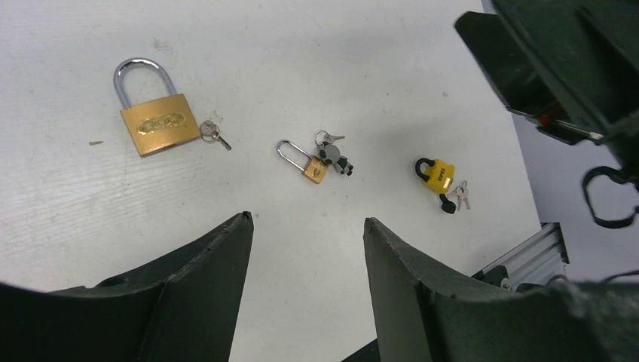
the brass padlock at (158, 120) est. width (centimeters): 6.2
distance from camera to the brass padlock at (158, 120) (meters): 0.343
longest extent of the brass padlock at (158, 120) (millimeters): 104
